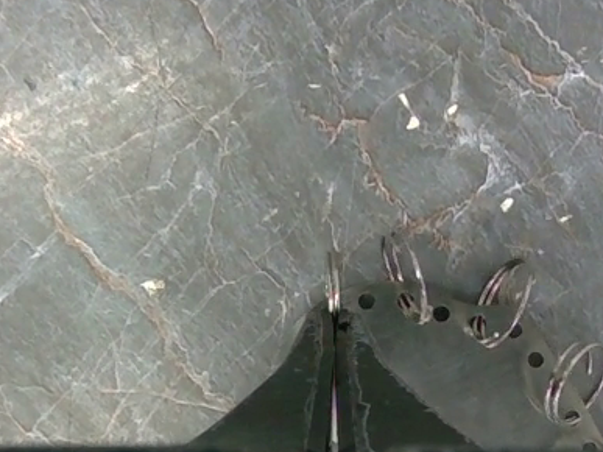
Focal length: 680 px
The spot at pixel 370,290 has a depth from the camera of 165 mm.
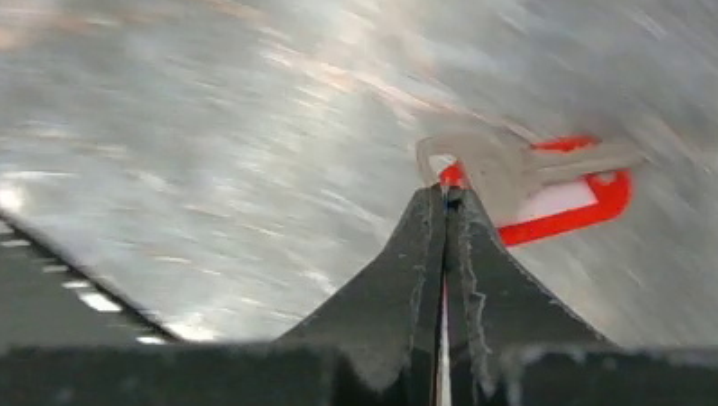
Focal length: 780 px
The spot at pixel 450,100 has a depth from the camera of 191 mm.
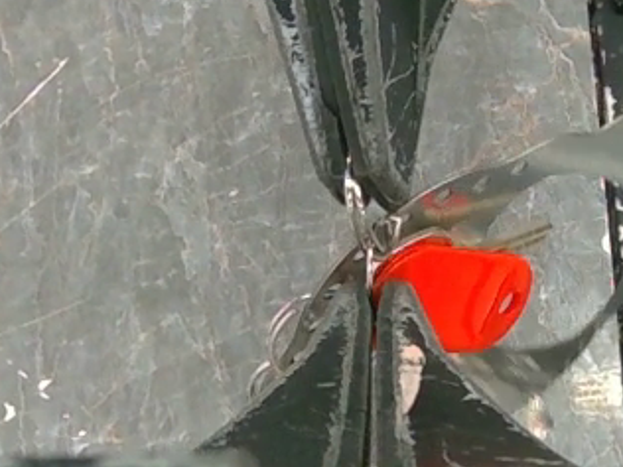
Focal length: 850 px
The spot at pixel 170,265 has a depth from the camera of 529 mm.
